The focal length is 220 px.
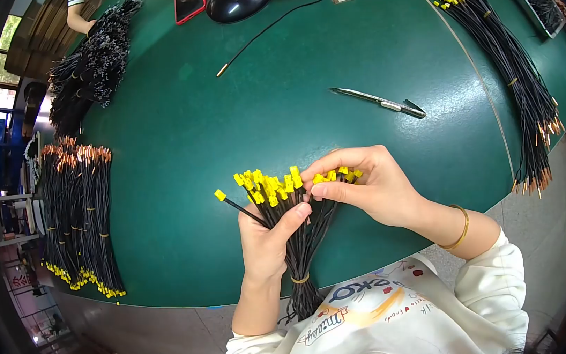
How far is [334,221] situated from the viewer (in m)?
0.275

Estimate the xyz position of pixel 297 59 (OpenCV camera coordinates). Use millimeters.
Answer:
(22, -171, 279)

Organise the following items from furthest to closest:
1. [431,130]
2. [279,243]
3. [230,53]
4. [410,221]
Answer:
[230,53] > [431,130] > [279,243] > [410,221]

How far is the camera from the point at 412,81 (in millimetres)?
243

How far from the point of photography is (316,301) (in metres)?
0.289

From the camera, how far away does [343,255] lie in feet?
0.912

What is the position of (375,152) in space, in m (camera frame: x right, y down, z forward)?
(0.080, -0.021, 0.174)

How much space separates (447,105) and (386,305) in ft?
0.952

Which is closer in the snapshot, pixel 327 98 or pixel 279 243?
pixel 279 243

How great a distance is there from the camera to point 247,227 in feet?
0.703

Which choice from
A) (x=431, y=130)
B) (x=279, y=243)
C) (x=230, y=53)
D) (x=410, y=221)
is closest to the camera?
(x=410, y=221)

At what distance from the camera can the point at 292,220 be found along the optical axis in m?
0.197

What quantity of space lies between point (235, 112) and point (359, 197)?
0.219 m

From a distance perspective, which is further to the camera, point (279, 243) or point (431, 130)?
point (431, 130)

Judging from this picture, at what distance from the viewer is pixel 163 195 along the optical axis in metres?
0.346

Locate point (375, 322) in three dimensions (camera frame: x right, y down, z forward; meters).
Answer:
(0.118, 0.185, 0.208)

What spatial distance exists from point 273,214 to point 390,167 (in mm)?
116

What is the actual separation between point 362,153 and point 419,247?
19.4 cm

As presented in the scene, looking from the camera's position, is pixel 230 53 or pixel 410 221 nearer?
pixel 410 221

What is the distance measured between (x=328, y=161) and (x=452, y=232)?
0.168m

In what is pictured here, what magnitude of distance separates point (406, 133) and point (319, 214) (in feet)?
0.525

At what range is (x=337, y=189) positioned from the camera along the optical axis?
0.596 ft

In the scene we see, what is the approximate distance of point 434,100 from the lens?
234 millimetres
